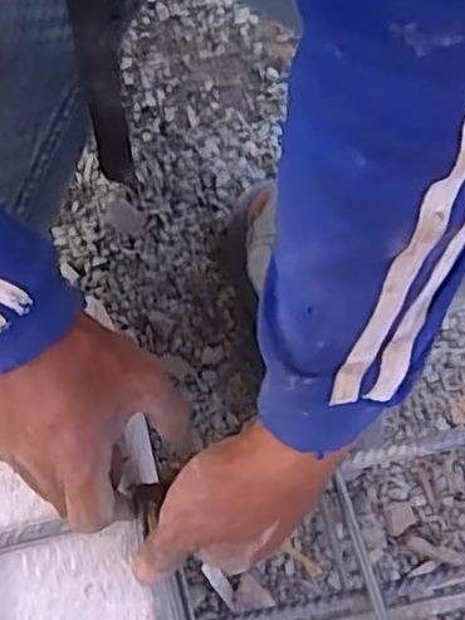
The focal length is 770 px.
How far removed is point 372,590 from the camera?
42.2cm

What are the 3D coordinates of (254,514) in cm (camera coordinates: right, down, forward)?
(1.1, 10.0, 36.7)

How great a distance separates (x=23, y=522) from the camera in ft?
1.447

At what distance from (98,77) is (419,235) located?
271mm

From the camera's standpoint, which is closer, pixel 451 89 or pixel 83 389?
pixel 451 89

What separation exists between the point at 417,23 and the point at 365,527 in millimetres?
480

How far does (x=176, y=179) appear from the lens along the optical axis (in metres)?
0.726

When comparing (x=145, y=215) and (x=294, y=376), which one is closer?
(x=294, y=376)

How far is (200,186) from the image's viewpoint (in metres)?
0.722

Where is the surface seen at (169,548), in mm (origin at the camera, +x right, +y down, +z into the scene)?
(-33, 125, 390)

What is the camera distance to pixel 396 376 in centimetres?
30.9

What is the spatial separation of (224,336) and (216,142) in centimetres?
18.2

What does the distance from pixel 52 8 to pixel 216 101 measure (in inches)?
12.09

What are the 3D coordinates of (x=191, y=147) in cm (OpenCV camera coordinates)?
(-3.8, -14.6, 73.2)

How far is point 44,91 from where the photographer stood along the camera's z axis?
47.6 centimetres

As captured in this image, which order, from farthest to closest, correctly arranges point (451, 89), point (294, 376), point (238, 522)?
point (238, 522)
point (294, 376)
point (451, 89)

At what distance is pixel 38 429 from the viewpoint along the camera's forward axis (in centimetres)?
38.9

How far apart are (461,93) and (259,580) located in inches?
19.03

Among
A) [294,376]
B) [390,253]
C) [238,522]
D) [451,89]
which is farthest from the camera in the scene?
[238,522]

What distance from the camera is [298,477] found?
366mm

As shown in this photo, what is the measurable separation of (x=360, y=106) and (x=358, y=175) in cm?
2.3

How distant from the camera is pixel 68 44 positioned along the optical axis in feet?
1.540

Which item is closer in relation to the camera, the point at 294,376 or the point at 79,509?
the point at 294,376
